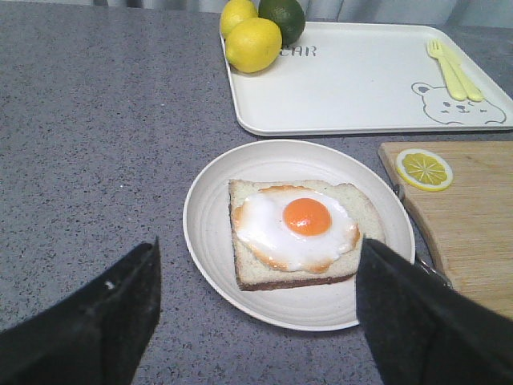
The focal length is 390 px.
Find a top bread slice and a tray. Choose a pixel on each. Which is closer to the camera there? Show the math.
Top bread slice: pixel (255, 276), depth ≈ 30.6 cm
Tray: pixel (348, 78), depth ≈ 55.3 cm
Compare the depths: 30.6 < 55.3
Closer: top bread slice
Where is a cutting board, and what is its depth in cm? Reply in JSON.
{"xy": [463, 220], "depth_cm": 37.2}
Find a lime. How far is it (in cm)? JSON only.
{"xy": [287, 22], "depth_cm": 55.1}
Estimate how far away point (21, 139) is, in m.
0.404
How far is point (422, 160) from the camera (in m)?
0.420
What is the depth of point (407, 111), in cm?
51.1
